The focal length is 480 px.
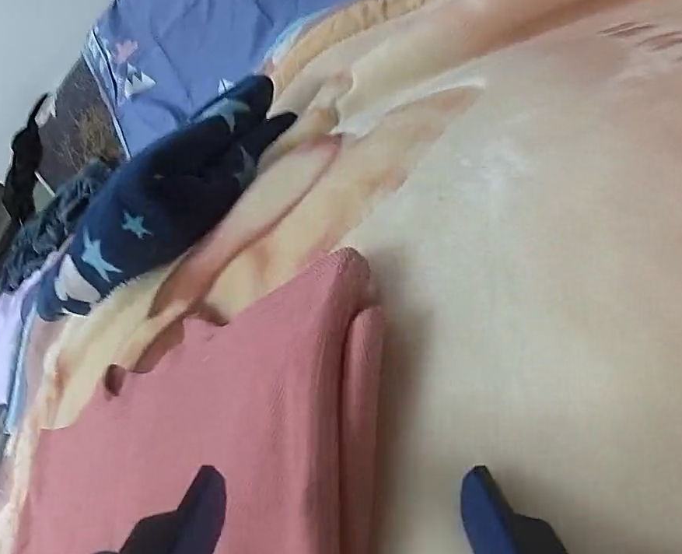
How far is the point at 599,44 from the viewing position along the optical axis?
208 mm

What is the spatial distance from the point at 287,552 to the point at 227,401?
3.11 inches

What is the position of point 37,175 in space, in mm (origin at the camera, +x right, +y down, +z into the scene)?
(-1001, -378, 1342)

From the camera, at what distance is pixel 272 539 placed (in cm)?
12.4

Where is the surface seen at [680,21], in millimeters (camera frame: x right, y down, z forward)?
(182, -150, 184)

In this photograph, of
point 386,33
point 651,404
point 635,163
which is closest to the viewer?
point 651,404

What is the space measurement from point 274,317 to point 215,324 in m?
0.080

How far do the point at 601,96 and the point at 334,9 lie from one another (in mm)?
495

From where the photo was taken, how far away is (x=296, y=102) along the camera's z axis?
472 millimetres

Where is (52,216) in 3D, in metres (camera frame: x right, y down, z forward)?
(-0.819, -0.202, 1.185)

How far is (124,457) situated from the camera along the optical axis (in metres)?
0.241

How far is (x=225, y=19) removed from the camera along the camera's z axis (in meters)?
0.886

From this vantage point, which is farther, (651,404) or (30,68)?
(30,68)

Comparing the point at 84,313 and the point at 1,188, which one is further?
the point at 1,188

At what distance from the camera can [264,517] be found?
131 millimetres

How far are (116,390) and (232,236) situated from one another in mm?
141

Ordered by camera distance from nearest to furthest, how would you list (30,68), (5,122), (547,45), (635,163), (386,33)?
1. (635,163)
2. (547,45)
3. (386,33)
4. (30,68)
5. (5,122)

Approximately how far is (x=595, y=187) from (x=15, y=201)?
180.1 cm

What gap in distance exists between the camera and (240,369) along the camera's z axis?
18.8 centimetres

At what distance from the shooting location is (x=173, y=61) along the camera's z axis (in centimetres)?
98.3

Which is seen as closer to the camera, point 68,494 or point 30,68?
point 68,494

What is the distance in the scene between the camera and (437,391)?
13.6cm
